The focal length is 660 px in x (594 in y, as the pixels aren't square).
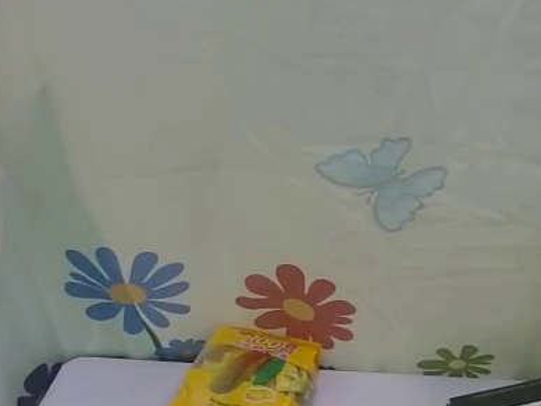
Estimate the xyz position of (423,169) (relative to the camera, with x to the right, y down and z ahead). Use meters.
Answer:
(0.146, -0.035, 0.620)

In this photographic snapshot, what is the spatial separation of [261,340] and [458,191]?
1.111 feet

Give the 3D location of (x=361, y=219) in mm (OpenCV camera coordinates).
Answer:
(95, 19, 680)

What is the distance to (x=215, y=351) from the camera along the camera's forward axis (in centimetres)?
81.3

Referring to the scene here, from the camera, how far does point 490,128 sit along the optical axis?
58.3 centimetres

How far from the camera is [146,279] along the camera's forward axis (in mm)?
791

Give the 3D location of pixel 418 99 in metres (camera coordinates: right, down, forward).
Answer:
(0.130, -0.100, 0.572)

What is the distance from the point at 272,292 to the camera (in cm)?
81.0

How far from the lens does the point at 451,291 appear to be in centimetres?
73.0

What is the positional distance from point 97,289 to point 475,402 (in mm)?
470

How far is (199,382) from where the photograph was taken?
76.6 centimetres

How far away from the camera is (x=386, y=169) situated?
0.627 metres

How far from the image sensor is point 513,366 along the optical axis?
0.794 metres

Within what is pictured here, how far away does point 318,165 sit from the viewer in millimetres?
647
